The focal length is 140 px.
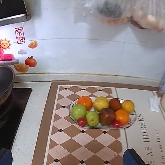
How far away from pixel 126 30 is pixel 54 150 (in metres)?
0.58

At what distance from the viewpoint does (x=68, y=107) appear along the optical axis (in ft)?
1.91

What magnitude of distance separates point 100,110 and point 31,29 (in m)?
0.46

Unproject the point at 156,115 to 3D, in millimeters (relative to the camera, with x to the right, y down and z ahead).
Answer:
(362, 139, 578)

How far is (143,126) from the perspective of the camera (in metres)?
0.52

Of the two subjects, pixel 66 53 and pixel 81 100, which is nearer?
pixel 81 100

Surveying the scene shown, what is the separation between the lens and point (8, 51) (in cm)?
61.4

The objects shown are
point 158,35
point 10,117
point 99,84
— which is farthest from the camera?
point 99,84

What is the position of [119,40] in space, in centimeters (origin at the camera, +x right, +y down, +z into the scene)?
(17.1, -20.2, 60.2)

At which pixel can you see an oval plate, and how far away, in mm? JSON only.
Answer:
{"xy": [132, 119], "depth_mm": 525}

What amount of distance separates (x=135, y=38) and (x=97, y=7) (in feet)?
0.92

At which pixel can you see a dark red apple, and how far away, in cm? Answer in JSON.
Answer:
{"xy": [107, 116], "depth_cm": 47.5}

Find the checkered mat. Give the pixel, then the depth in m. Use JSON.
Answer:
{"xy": [79, 159], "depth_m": 0.401}

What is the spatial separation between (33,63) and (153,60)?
629mm

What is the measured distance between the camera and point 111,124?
1.591ft

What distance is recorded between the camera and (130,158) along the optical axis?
0.09 meters

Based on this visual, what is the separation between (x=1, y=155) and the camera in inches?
3.17

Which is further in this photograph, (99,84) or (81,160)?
(99,84)

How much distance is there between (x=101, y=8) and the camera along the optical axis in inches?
15.65

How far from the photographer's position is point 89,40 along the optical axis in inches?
23.78
